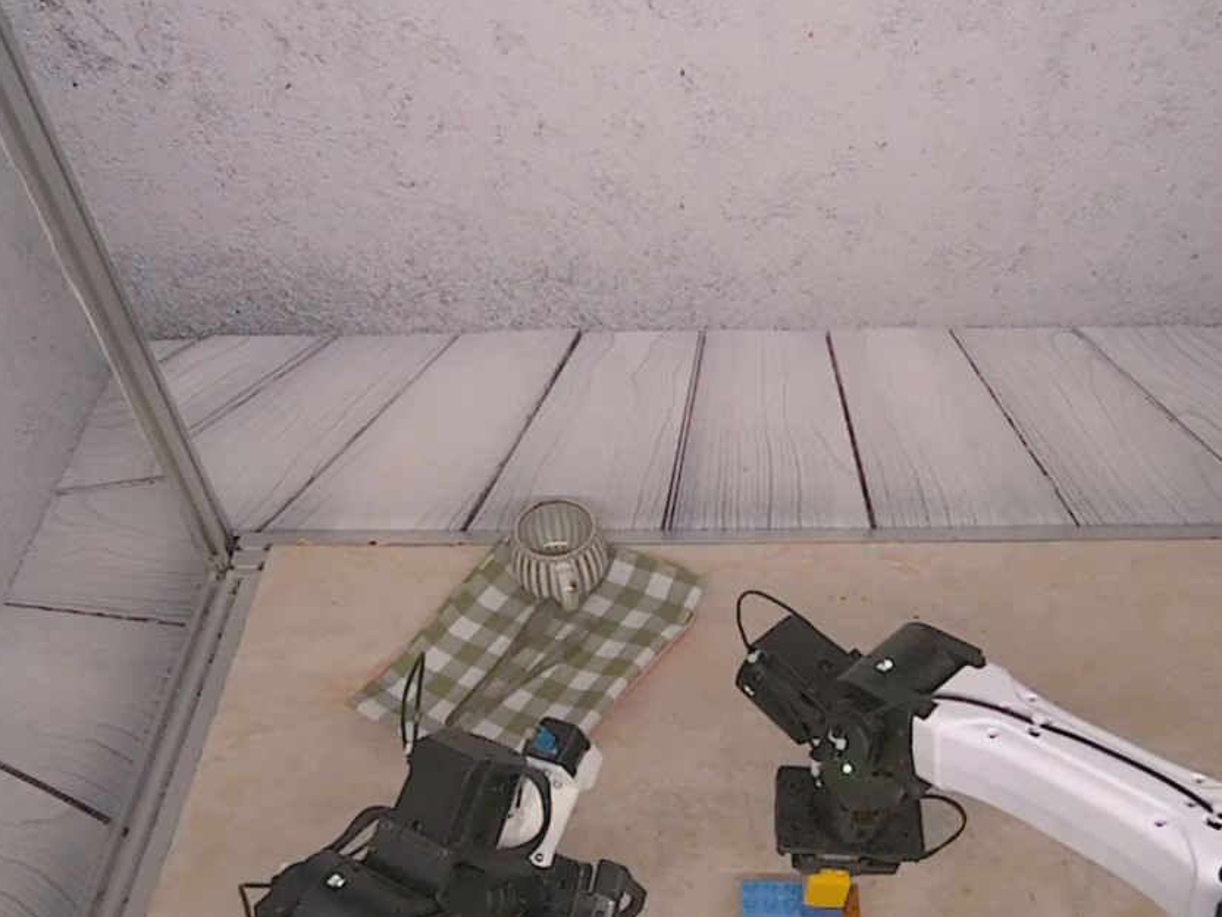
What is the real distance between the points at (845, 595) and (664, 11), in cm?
58.3
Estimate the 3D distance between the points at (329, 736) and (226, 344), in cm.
39.7
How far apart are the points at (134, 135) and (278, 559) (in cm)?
45.4
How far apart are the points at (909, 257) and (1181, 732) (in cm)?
52.1
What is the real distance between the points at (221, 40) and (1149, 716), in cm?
100.5
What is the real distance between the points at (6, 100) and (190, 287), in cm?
20.2
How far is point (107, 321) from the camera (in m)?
1.03
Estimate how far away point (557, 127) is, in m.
0.93
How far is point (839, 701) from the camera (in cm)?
62.6
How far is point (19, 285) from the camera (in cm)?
92.0
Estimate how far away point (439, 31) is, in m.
0.87
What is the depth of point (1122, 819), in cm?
52.8
